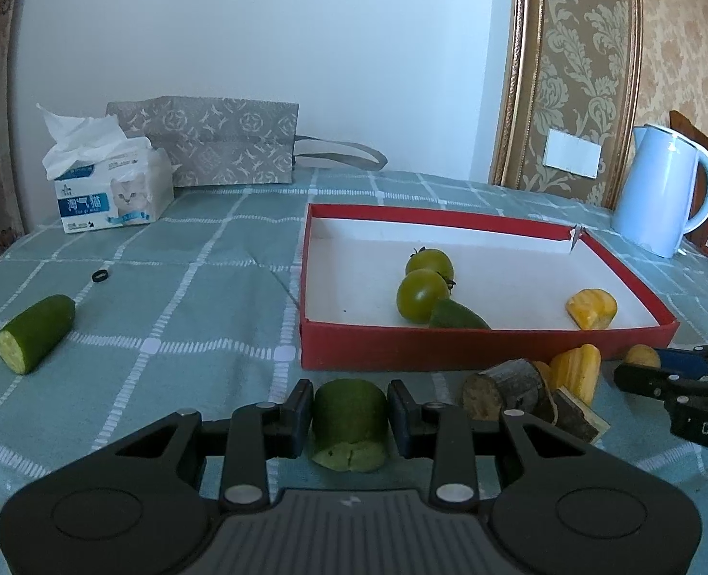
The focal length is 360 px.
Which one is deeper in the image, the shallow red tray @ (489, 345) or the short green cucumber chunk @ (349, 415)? Farther: the shallow red tray
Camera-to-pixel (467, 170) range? Close to 81.9 cm.
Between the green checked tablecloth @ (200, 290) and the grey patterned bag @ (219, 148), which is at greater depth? The grey patterned bag is deeper.
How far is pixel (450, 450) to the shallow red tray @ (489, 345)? I'd say 13.2 cm.
